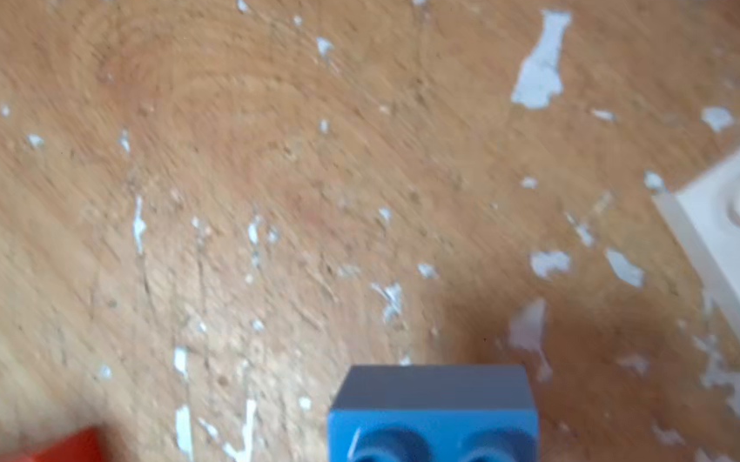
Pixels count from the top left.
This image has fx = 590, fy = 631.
Does the spot at (292,62) lie beyond 200 mm of the camera?
no
How far is the spot at (313,364) away from the spot at (385,123) in mm? Just the number.
55
Is the spot at (185,231) nearer the camera than the spot at (465,424) is?
no
For this image, determine the depth of the spot at (665,323). I need it in mm. Just the number.
121
